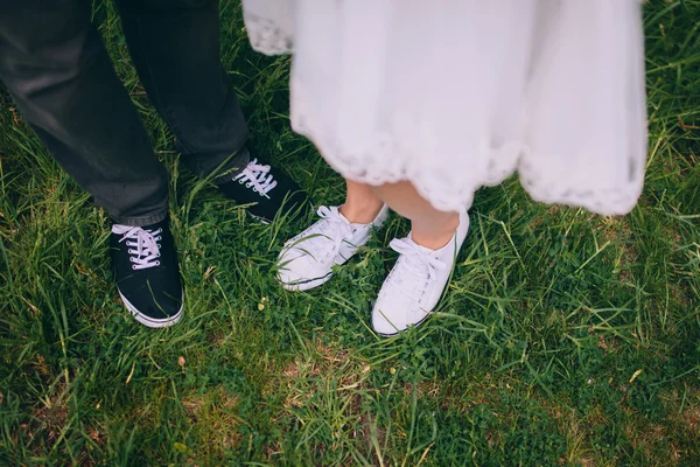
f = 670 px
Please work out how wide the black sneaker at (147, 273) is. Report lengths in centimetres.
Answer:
approximately 10.2 centimetres
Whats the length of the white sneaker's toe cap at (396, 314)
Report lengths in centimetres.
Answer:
approximately 9.3 centimetres
